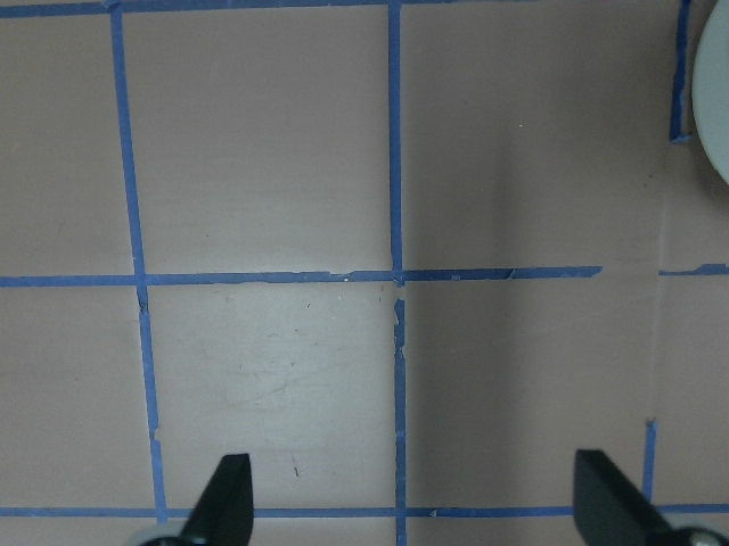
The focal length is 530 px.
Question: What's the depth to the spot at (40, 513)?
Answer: 528 millimeters

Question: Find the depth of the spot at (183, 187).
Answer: 468 millimeters

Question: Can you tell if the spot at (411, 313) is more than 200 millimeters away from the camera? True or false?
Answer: true

